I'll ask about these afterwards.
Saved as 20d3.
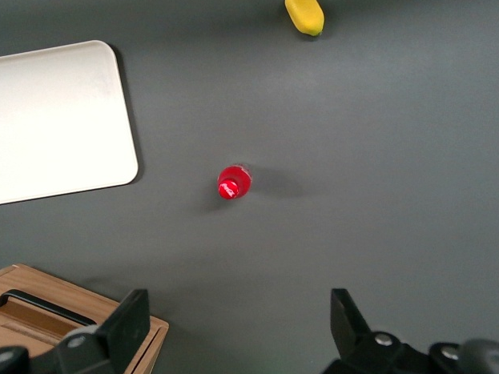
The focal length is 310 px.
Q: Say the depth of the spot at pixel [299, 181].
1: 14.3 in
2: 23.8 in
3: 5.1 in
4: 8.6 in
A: 2
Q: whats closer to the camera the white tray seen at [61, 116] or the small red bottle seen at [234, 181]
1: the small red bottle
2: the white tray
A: 1
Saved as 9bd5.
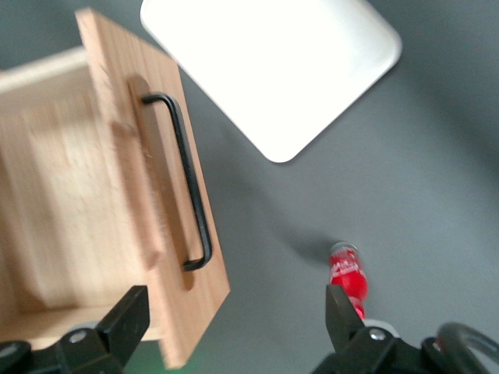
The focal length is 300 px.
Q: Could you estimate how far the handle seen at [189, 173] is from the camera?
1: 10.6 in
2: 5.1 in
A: 1
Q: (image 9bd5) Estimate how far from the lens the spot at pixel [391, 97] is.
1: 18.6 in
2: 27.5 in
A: 1
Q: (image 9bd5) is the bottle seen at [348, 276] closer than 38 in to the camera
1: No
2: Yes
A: 2
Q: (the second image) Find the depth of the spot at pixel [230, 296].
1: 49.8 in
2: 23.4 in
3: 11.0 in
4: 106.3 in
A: 2
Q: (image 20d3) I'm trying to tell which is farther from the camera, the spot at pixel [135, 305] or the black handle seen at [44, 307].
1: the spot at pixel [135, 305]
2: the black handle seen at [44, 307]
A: 2
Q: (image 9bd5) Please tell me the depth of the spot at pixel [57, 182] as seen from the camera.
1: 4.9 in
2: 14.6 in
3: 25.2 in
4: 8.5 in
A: 2
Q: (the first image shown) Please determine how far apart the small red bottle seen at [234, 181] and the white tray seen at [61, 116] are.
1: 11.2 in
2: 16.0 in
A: 2
